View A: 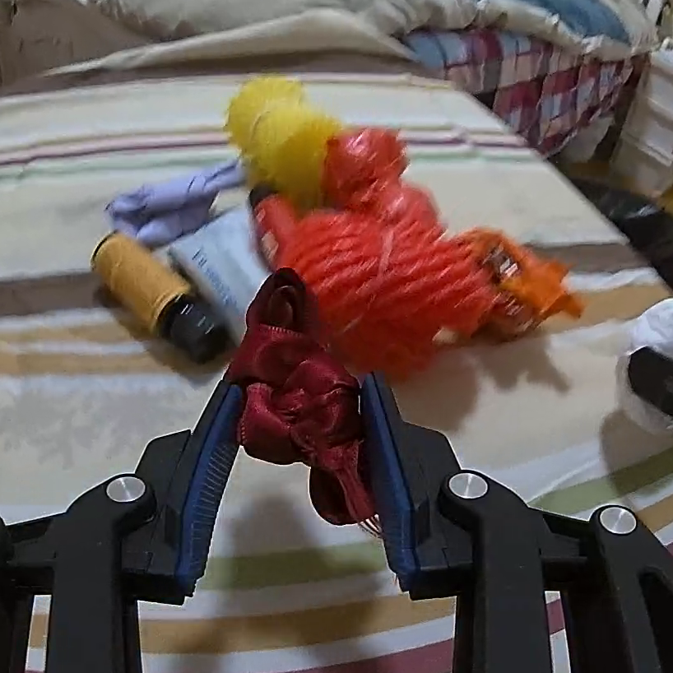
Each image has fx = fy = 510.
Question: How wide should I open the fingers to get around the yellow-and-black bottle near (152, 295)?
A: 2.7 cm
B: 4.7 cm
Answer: A

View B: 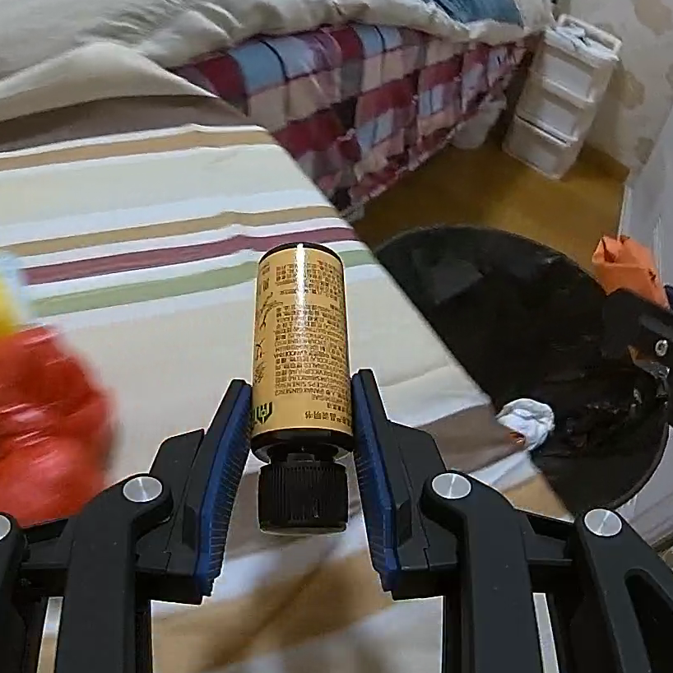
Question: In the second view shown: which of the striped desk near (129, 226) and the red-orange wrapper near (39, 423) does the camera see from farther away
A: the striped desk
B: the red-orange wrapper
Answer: A

